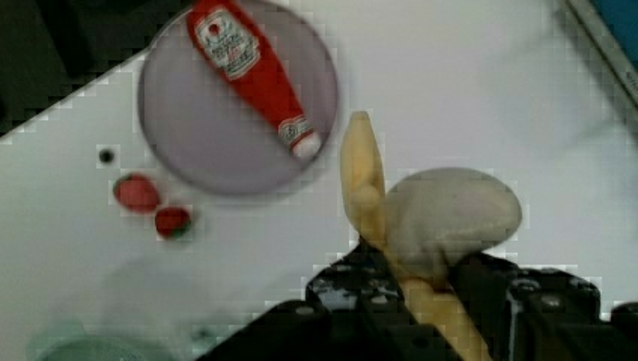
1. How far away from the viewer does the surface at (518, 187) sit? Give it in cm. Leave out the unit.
55.2
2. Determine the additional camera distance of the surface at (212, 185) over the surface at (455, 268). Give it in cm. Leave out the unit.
36.6
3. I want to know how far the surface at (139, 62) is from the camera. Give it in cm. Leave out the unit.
51.1
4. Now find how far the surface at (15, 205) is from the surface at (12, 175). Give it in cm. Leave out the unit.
3.3
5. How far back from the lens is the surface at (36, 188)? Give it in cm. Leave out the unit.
51.1
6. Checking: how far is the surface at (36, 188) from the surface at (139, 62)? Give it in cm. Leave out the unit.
17.9
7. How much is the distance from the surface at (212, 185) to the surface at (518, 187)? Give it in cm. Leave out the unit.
35.6
